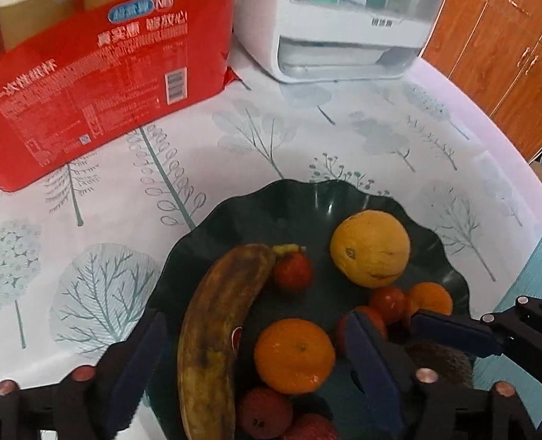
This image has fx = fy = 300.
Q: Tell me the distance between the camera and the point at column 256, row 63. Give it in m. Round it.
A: ~0.35 m
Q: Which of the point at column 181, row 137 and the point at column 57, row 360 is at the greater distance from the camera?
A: the point at column 181, row 137
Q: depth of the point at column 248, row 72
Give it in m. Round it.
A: ~0.34 m
